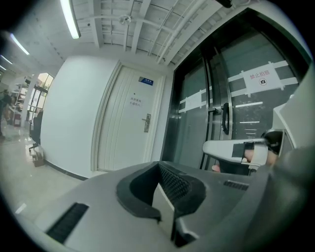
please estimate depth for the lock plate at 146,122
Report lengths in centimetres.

133.7 cm

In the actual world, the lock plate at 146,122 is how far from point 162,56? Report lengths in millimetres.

1457 mm

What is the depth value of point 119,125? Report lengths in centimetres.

118.3 cm

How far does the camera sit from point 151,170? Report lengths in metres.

0.087 m

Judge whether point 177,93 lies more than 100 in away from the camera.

No

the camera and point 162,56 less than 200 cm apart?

Yes

